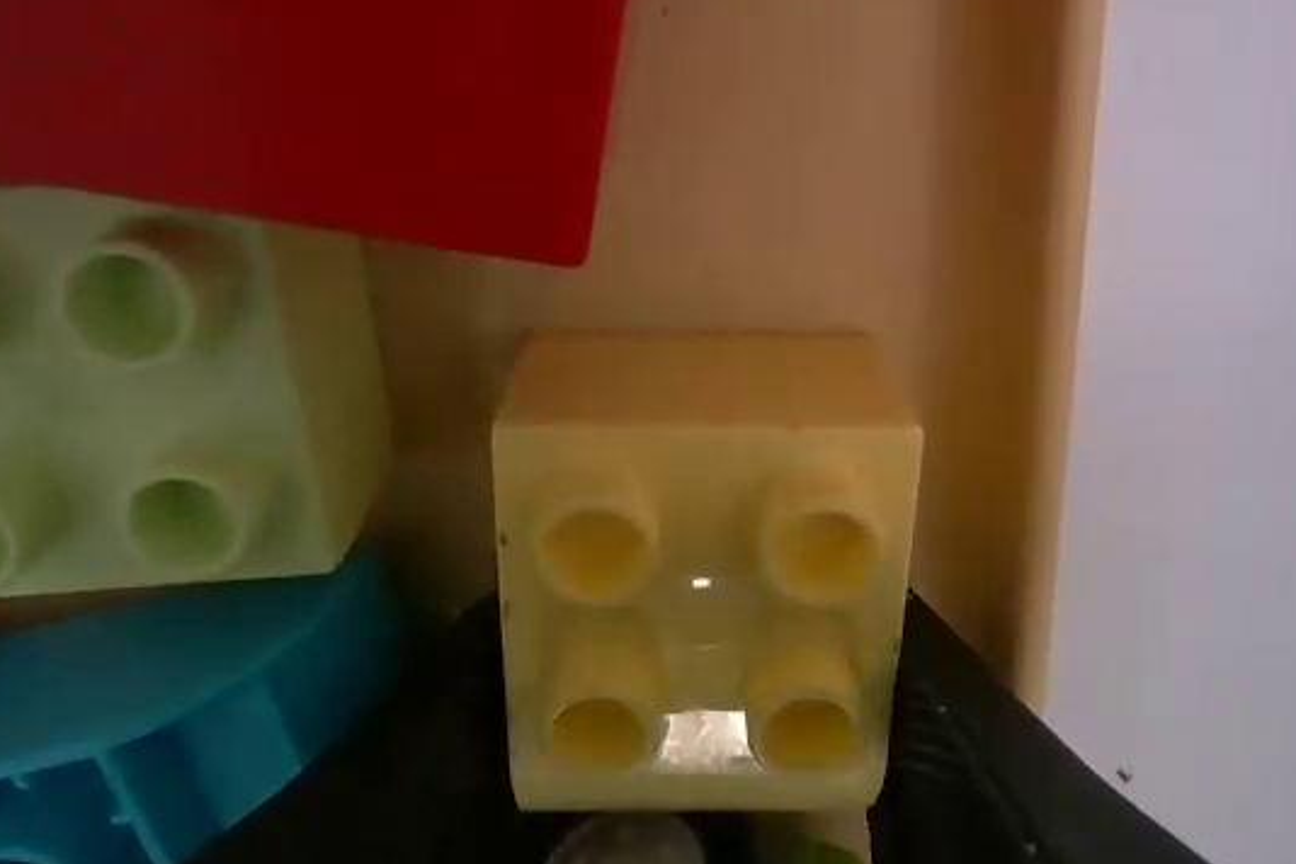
(1) If someone meant to list the yellow two-by-two block at (x=709, y=489) and the pale green block at (x=139, y=387) from right to left but mistakenly went left to right, which would they name first, the pale green block at (x=139, y=387) or the yellow two-by-two block at (x=709, y=489)?
Solution: the pale green block
(2) Which direction of camera yaw, left or right, would bring the pale green block at (x=139, y=387) closer to the middle of the image?
Solution: left
